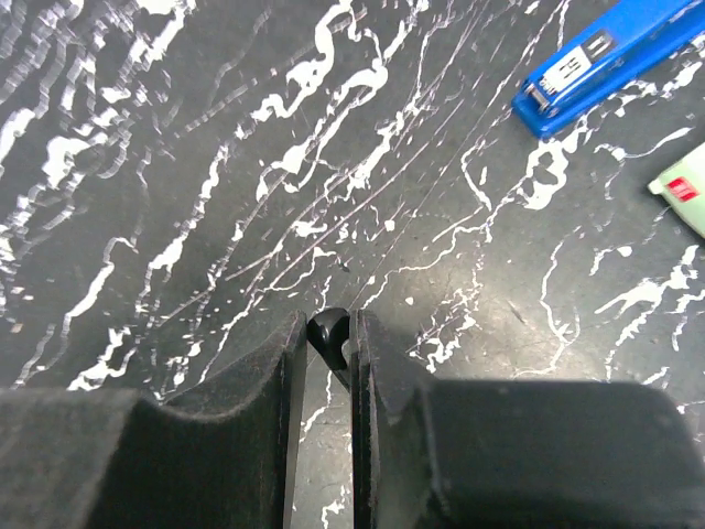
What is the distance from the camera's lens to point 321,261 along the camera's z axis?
0.280 m

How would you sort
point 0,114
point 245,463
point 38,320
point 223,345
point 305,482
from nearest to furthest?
point 245,463, point 305,482, point 223,345, point 38,320, point 0,114

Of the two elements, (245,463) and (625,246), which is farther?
(625,246)

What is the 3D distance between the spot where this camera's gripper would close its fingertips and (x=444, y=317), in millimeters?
129

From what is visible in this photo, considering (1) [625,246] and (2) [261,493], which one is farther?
(1) [625,246]

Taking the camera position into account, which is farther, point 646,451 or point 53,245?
point 53,245

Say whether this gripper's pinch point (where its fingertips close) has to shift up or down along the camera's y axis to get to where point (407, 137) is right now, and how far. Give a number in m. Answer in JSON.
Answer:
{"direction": "up", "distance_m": 0.101}

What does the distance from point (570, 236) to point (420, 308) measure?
97mm

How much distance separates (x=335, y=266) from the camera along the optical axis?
0.911 ft

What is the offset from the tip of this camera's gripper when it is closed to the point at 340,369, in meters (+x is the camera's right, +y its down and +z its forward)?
(0.004, 0.017, -0.003)

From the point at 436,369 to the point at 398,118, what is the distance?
0.161m

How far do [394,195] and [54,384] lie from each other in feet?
0.903

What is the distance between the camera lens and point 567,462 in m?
0.031

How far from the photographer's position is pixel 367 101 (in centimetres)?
28.7

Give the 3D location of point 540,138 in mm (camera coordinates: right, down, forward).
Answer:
(113, -79, 261)

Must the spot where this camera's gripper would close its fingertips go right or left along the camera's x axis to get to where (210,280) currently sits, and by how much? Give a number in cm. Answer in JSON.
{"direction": "left", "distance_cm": 8.8}

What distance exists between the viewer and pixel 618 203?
250 mm

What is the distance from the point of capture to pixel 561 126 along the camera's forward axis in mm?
257

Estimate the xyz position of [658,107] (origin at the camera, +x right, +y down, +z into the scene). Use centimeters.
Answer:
(17.9, -9.5, 25.2)

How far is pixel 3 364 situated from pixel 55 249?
0.093m

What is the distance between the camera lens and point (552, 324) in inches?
9.80

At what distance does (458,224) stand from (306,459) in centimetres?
17.2

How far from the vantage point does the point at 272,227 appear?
28.9 cm

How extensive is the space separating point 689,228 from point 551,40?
0.139m

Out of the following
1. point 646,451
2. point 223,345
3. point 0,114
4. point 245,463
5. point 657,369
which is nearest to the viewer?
point 646,451

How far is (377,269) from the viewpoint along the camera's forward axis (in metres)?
0.272

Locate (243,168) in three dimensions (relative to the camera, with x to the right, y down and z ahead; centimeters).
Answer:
(-7.5, -6.9, 29.8)
